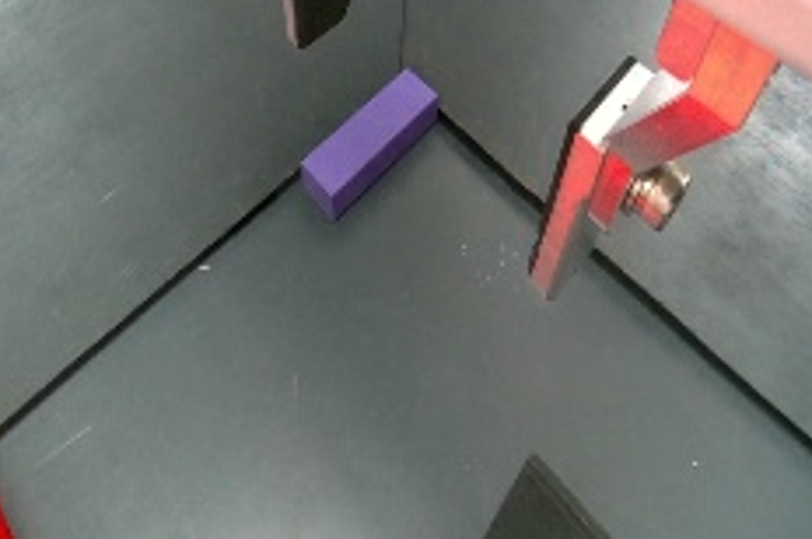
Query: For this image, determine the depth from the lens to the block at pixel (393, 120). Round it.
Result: about 38 cm
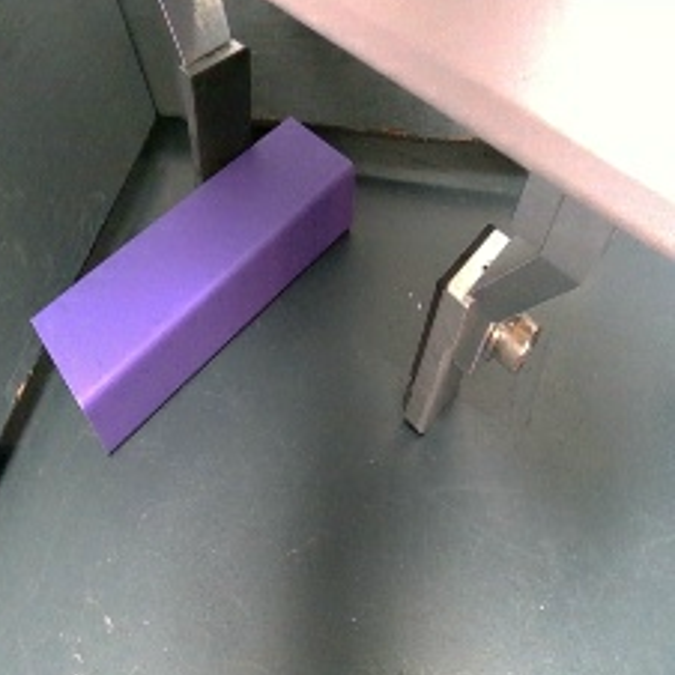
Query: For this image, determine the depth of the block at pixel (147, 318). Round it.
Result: about 13 cm
